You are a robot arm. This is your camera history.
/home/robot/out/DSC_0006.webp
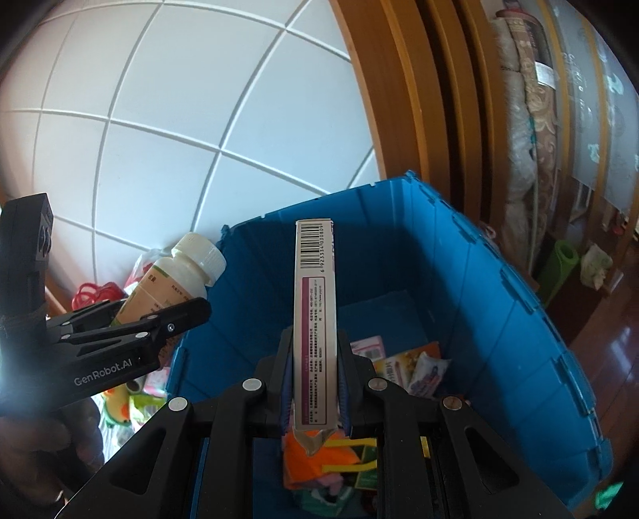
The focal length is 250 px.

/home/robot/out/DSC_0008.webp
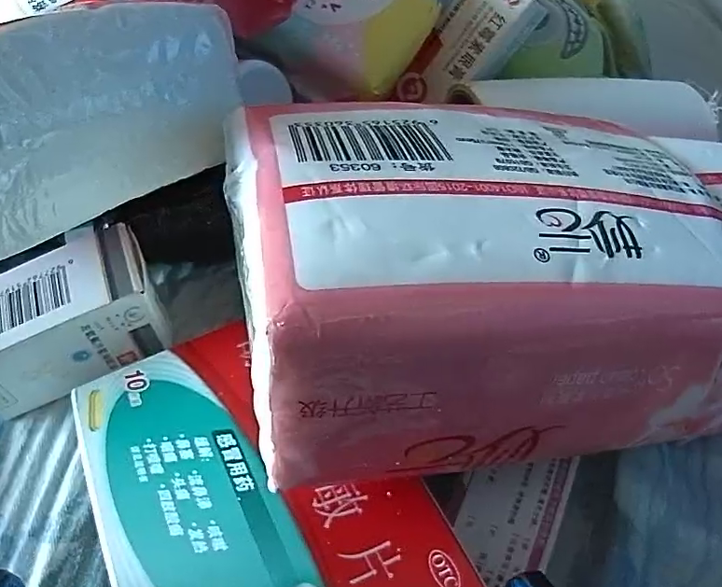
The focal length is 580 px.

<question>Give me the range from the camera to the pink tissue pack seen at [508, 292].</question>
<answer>89 millimeters.</answer>
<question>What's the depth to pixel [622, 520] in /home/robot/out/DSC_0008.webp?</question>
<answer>137 millimeters.</answer>
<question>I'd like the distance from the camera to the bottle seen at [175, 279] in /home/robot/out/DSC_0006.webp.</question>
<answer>150 millimeters.</answer>
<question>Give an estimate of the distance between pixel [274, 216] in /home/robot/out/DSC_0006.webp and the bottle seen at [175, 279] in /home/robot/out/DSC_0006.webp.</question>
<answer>362 millimeters.</answer>
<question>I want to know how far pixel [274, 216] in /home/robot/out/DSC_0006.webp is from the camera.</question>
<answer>491 millimeters.</answer>
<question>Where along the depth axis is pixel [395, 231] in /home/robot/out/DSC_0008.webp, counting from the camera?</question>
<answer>92 millimeters.</answer>
